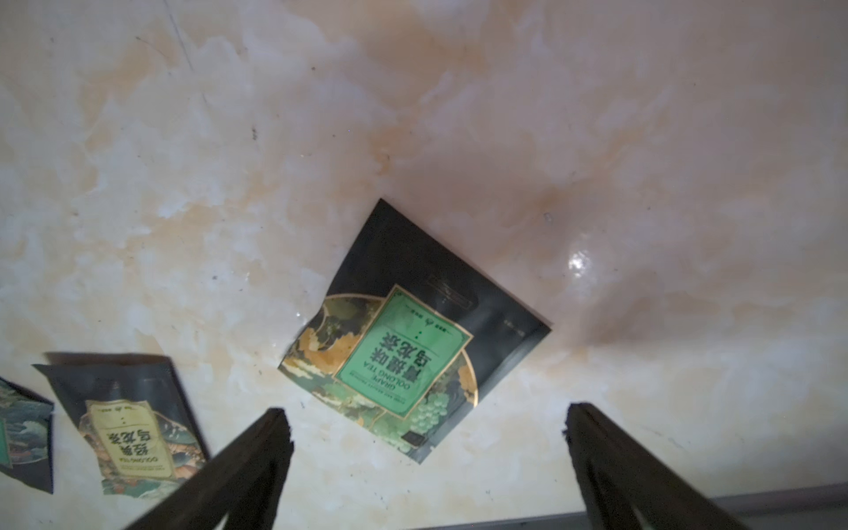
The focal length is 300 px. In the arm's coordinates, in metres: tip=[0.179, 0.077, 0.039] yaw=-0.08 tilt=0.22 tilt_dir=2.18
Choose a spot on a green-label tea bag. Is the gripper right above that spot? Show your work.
Green-label tea bag: pixel (403, 348)
Where the gripper would land: (438, 363)
Gap right in the image ~ -0.015 m
Gap up in the image ~ 0.005 m
Image right, in the arm's axes = (cos(yaw), sin(yaw)) = (cos(-0.08), sin(-0.08)) = (0.997, -0.080)
Image up, in the arm's axes = (-sin(yaw), cos(yaw)) = (0.080, 0.997)
Move = gap right * image right + gap up * image up = -0.015 * (0.997, -0.080) + 0.005 * (0.080, 0.997) = (-0.015, 0.006) m
Goal = tip + move = (0.179, 0.077) + (-0.015, 0.006) = (0.164, 0.083) m
Distance to move = sqrt((-0.015)**2 + 0.006**2) = 0.016 m
Lined up (within 0.02 m)? 0.016 < 0.02, so yes
